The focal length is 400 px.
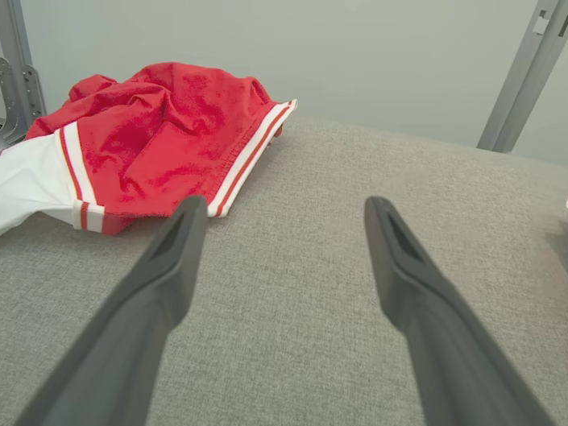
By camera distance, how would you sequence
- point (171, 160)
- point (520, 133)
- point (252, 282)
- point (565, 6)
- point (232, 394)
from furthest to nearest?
1. point (520, 133)
2. point (565, 6)
3. point (171, 160)
4. point (252, 282)
5. point (232, 394)

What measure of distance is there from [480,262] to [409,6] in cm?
51.3

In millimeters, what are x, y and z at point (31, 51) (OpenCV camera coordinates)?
(-493, -316, 726)

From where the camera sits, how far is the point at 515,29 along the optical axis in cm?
63.4

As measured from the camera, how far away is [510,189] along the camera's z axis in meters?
0.371

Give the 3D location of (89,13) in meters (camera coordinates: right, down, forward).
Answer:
(-0.349, -0.358, 0.669)

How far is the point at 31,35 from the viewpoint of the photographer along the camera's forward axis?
704mm

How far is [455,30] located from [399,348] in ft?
2.005

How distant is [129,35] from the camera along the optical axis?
2.266 feet

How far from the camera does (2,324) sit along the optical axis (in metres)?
0.205

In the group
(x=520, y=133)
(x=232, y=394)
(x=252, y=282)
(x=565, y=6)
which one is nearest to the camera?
(x=232, y=394)

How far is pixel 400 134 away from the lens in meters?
0.444

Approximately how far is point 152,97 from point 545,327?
0.334m

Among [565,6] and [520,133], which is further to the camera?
[520,133]

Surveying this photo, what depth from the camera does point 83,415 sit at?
2.34 inches

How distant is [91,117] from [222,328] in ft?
0.699

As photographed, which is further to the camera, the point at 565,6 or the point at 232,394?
the point at 565,6

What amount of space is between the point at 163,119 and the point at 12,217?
0.494 feet

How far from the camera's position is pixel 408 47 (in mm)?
669

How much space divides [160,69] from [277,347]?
11.05 inches

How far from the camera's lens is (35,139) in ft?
1.002

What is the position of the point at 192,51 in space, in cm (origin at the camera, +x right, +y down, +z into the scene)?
(-16.7, -29.6, 69.8)

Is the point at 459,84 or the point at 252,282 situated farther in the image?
the point at 459,84
